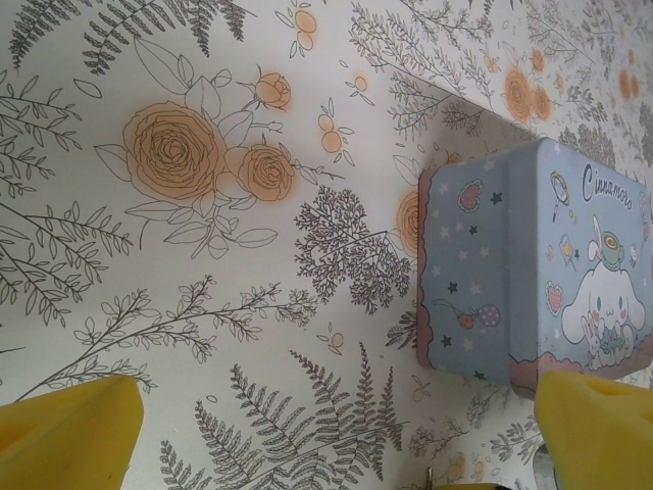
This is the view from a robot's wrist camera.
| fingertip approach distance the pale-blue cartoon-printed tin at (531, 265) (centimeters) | 9.3 |
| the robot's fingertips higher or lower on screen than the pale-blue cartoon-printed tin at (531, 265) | lower |
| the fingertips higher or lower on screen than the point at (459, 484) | higher |
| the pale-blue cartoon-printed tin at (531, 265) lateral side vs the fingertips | right |
